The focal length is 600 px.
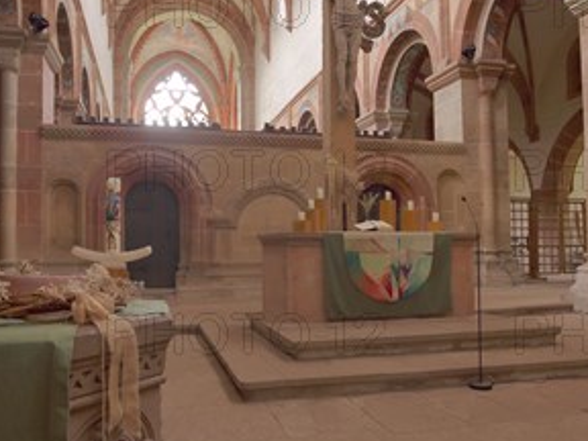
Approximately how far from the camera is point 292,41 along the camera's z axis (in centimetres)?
2264

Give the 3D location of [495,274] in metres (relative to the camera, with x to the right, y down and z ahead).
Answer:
(3.76, 1.01, 11.16)

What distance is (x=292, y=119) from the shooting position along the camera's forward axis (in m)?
22.5

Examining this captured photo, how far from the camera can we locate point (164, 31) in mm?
34523

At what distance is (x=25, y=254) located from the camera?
960 centimetres

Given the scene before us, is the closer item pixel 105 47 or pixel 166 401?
pixel 166 401

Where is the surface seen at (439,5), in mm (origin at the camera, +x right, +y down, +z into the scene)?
(2986, -4394, 12291)

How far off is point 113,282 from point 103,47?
2263 cm

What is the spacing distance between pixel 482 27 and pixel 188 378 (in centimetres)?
935

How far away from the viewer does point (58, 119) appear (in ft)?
43.9

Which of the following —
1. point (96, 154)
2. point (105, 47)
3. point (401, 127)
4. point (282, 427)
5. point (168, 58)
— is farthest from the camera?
point (168, 58)

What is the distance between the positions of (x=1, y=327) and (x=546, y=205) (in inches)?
663

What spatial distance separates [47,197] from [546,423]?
328 inches

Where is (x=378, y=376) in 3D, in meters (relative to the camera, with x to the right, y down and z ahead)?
(0.61, 1.12, 4.29)

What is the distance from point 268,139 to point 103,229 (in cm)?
315

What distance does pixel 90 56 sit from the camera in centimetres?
1824

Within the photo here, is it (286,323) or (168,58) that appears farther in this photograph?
(168,58)

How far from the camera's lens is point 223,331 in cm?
624

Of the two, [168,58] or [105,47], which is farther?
[168,58]

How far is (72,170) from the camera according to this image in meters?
9.82

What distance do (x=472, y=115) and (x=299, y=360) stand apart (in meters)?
8.34

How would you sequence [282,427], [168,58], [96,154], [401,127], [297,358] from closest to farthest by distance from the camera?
[282,427]
[297,358]
[96,154]
[401,127]
[168,58]

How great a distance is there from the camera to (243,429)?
3.45 metres
